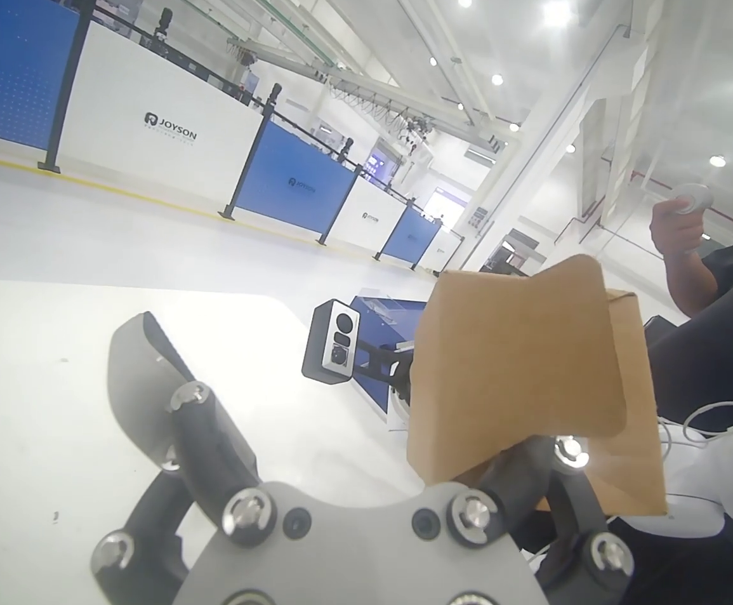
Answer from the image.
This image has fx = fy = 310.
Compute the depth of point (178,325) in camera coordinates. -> It's roughly 1.8 feet from the lens.
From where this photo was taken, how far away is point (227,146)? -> Around 9.5 feet.
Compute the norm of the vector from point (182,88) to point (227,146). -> Looks like 1.9 feet.
